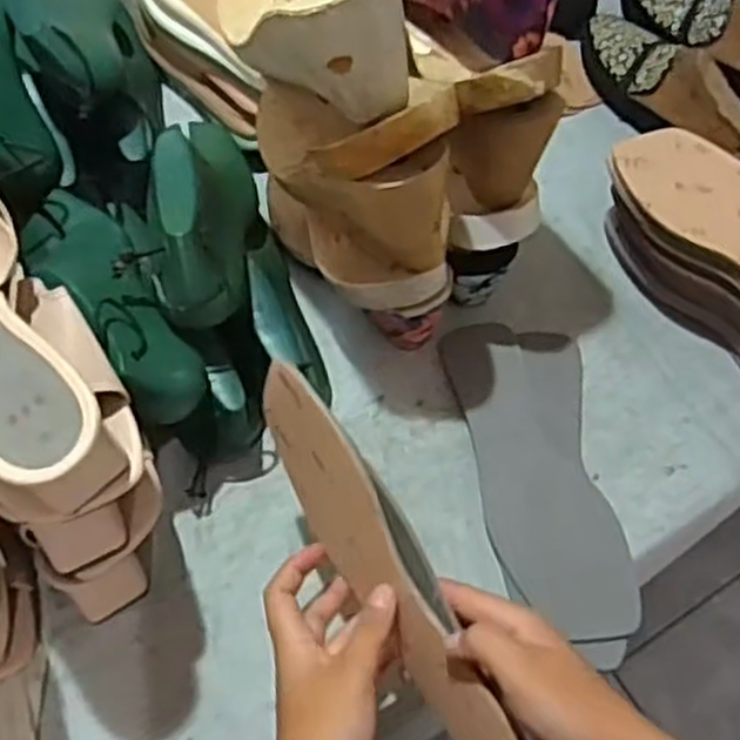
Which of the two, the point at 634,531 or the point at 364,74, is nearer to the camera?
the point at 364,74

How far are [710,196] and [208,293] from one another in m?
0.365

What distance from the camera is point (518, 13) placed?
1.646 ft

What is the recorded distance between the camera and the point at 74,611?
0.620 meters

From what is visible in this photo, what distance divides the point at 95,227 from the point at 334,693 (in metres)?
0.381

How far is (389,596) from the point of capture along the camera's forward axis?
1.640ft

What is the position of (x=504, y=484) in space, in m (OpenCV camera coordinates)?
(0.097, 0.081, 0.659)

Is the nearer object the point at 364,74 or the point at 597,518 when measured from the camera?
the point at 364,74

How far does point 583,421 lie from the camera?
68.8cm

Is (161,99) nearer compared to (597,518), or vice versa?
(597,518)

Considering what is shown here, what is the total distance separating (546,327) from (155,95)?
425 mm

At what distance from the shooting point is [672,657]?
1300 millimetres

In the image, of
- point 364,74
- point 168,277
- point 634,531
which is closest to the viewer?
point 364,74

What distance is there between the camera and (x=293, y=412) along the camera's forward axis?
1.723 feet

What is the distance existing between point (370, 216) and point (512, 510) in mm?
235

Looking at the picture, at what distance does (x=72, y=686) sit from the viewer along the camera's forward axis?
1.964 ft

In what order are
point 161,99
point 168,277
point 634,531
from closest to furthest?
point 168,277 < point 634,531 < point 161,99

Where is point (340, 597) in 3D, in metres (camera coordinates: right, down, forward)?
(-0.017, 0.133, 0.547)

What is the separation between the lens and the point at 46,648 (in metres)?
0.608

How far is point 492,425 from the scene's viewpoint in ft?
2.224

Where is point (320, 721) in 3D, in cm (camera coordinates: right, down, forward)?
(-2.4, 16.9, 45.0)

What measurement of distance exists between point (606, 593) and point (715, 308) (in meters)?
0.229

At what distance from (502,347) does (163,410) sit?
264 millimetres
